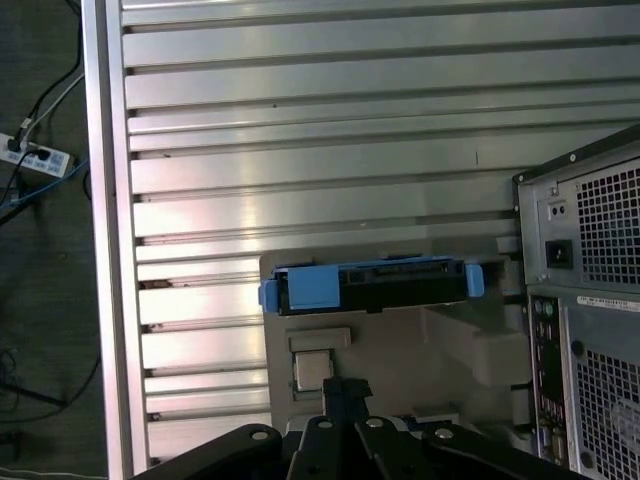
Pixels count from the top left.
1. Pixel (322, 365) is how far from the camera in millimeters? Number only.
344
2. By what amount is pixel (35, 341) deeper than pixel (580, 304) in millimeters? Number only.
881
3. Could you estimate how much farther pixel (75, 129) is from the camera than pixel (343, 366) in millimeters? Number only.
852
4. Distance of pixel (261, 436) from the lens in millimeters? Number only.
105
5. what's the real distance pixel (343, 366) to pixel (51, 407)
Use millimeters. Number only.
1207
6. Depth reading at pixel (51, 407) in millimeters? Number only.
1163
